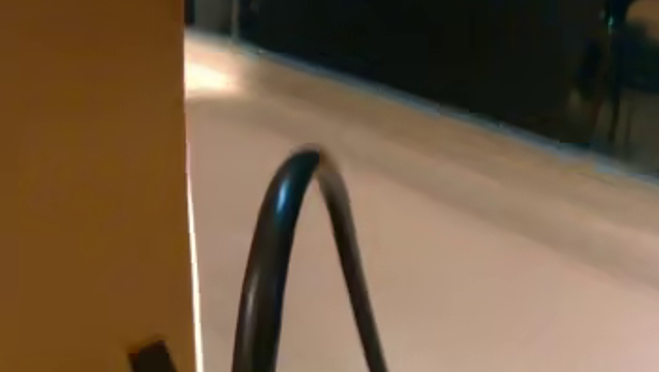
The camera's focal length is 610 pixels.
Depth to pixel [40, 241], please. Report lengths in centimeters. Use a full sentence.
Measured from the camera, pixel [40, 241] is 42.5 cm away.

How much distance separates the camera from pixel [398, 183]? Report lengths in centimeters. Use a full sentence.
Pixel [398, 183] is at a depth of 39.4 cm.

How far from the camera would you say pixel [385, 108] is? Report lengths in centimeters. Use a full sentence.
Seen from the camera, pixel [385, 108] lies at a depth of 40.1 cm.

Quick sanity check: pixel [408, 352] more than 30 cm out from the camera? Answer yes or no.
Yes

